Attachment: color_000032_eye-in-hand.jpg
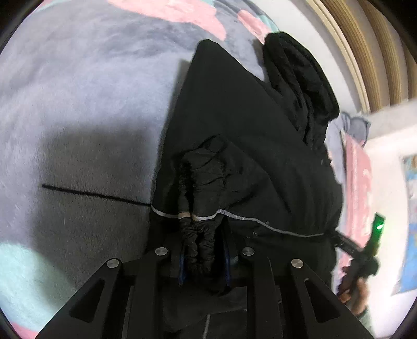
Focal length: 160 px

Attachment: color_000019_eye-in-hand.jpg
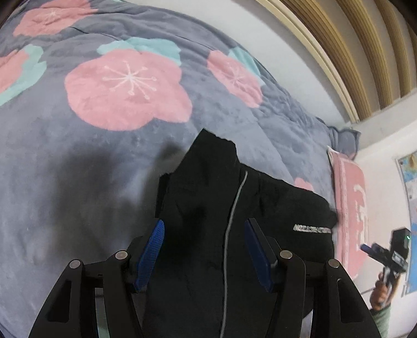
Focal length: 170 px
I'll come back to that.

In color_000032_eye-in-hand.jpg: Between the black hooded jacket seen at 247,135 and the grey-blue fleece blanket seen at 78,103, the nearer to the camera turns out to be the grey-blue fleece blanket.
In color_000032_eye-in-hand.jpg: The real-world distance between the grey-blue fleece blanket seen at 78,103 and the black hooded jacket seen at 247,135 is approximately 15.0 cm.
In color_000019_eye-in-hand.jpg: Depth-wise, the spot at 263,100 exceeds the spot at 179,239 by 32.9 cm.
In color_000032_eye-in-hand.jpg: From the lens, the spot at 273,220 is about 14.8 cm away.
